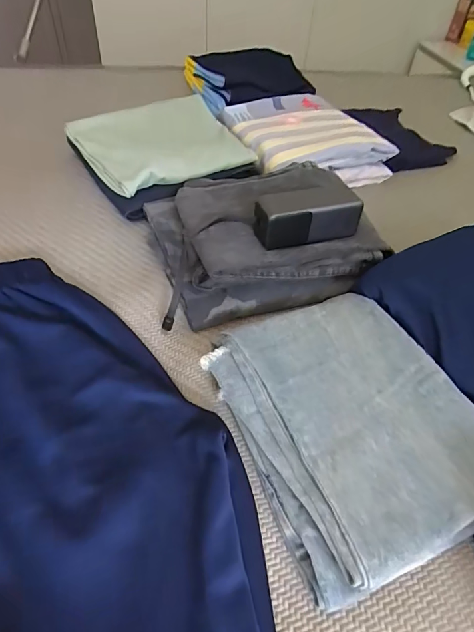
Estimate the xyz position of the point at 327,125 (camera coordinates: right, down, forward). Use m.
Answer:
(0.172, -0.364, 0.787)

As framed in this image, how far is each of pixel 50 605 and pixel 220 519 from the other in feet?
0.45

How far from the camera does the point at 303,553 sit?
1.108ft

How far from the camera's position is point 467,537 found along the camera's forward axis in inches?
13.82

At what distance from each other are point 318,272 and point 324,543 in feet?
1.02

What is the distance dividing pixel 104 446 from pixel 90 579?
0.11 metres

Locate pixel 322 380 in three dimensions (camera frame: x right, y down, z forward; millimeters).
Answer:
(87, 65, 419)

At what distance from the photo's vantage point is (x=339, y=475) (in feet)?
1.17

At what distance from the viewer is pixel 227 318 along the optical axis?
506mm

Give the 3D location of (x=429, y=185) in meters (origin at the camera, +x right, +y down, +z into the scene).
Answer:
(0.390, -0.265, 0.840)

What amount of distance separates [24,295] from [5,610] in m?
0.30

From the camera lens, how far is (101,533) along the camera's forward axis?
1.120ft

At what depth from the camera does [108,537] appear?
33.8 cm

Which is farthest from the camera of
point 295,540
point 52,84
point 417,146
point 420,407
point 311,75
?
point 311,75

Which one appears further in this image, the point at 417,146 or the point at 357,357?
the point at 417,146

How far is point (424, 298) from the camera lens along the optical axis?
0.51 meters

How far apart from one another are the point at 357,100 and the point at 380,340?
3.454 ft

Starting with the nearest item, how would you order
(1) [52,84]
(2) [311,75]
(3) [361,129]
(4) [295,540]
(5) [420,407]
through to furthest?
(4) [295,540] → (5) [420,407] → (3) [361,129] → (1) [52,84] → (2) [311,75]

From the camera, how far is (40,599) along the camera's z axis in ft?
1.02

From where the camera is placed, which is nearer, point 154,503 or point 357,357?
point 154,503

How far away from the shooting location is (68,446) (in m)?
0.39

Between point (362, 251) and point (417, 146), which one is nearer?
point (362, 251)

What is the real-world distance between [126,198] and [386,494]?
0.53m
